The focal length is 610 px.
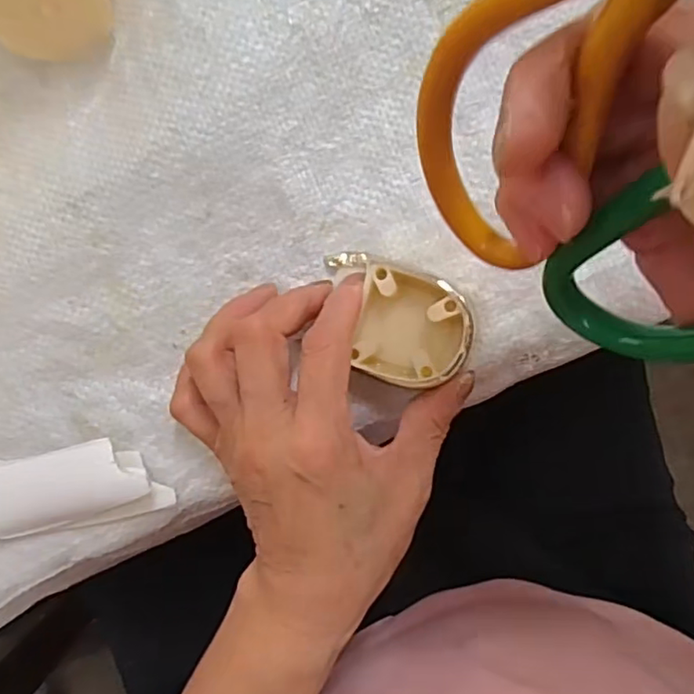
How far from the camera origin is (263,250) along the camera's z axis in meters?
0.264

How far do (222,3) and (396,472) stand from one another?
20.4cm

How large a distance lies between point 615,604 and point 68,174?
35.2cm

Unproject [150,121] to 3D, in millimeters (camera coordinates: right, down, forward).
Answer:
(-84, -95, 254)

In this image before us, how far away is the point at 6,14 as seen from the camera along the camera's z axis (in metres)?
0.240

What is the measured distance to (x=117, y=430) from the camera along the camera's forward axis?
0.272 meters

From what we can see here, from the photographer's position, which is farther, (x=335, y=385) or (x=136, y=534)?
(x=136, y=534)

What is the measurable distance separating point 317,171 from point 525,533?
23.6 centimetres

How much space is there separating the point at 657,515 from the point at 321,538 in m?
0.284

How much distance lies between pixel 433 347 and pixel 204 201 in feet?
0.379

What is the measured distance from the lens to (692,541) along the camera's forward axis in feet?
1.352

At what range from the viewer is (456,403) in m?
0.244

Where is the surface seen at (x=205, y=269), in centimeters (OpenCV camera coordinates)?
(-6.3, -3.4, 26.4)

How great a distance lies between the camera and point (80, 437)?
274 millimetres

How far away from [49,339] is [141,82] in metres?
0.119

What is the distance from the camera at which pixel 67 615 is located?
676mm

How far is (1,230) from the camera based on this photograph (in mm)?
265

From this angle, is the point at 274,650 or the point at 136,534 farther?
the point at 136,534

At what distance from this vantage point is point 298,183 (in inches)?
10.20

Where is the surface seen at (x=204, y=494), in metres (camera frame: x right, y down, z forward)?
(-0.066, 0.068, 0.275)
